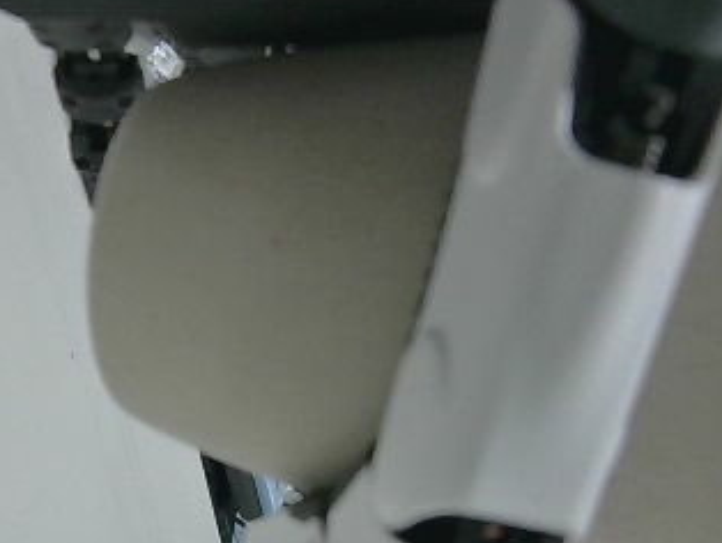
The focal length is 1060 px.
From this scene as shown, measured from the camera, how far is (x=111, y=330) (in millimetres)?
112

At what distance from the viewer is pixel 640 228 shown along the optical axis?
0.078m

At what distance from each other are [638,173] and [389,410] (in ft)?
0.096

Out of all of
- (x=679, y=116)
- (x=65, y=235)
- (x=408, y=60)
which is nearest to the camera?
(x=679, y=116)

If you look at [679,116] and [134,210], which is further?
[134,210]

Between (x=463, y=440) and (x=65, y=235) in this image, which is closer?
(x=463, y=440)

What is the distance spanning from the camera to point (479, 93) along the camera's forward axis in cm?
8.4

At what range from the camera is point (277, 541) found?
11.9 cm

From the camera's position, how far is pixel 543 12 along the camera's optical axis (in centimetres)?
7.6

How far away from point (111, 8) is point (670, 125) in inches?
1.86

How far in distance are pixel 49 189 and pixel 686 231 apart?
41.9 cm

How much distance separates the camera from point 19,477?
1.283 feet

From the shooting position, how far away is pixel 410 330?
0.099 m

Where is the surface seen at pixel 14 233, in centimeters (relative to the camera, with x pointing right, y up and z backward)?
(-14.0, 1.6, -41.9)

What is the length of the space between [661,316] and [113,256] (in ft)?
0.182

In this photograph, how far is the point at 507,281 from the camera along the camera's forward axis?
8.2 cm

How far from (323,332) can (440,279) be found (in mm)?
18

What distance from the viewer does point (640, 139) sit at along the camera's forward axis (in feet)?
0.249

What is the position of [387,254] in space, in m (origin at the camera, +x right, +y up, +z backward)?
(0.002, 0.002, -0.100)

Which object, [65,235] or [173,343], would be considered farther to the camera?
[65,235]

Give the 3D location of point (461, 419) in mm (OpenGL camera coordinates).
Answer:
(8, -12, -86)

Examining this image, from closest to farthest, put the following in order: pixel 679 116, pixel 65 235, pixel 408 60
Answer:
pixel 679 116, pixel 408 60, pixel 65 235

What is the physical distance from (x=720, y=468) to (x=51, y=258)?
1.307 ft
